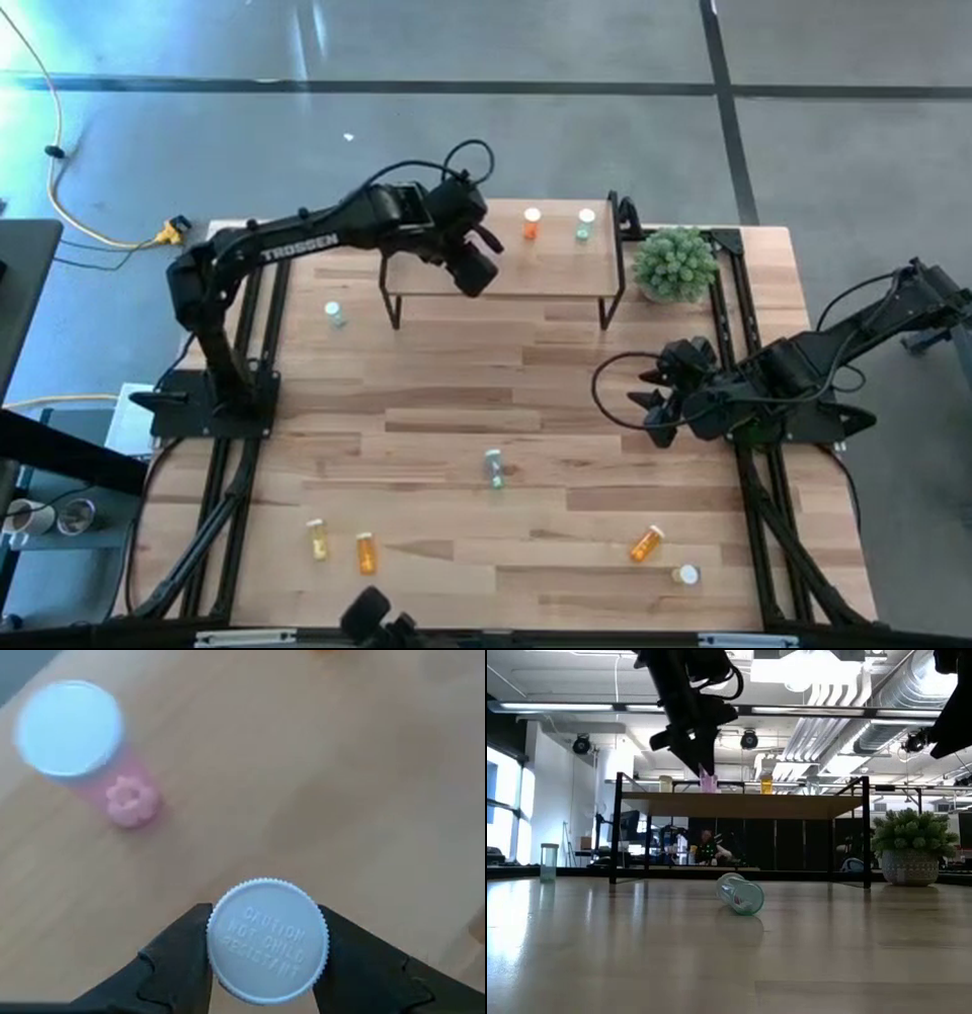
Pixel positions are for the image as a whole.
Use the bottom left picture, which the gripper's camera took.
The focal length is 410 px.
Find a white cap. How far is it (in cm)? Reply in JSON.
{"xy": [267, 942], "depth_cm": 9.2}
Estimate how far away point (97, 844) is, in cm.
15.7
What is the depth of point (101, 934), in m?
0.151
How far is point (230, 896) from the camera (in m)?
0.095
